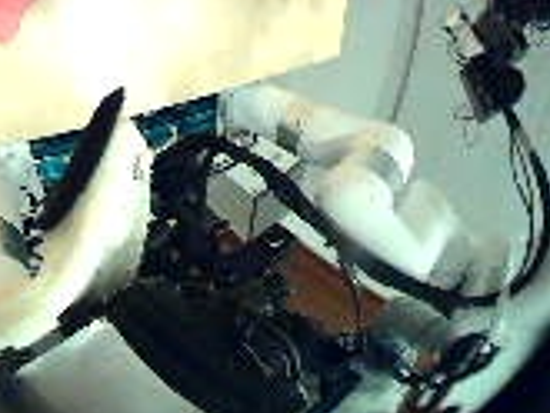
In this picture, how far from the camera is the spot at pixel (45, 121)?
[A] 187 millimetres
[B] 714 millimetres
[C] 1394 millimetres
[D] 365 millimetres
A

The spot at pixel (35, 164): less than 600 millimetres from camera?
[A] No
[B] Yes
B

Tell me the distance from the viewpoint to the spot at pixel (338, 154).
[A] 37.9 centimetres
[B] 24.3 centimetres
A

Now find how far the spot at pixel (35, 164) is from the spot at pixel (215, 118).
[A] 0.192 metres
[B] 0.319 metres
B

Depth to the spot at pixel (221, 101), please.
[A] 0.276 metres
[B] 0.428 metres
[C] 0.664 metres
B

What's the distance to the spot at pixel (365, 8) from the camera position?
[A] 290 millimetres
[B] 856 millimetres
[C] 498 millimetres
B

